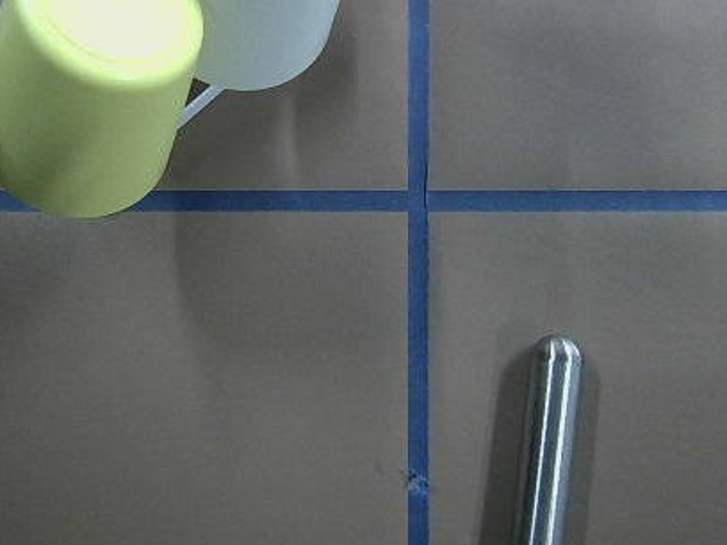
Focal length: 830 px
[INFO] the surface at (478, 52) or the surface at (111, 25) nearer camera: The surface at (111, 25).
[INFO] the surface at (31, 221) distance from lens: 38.8 centimetres.
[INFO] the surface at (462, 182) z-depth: 39.8 centimetres.
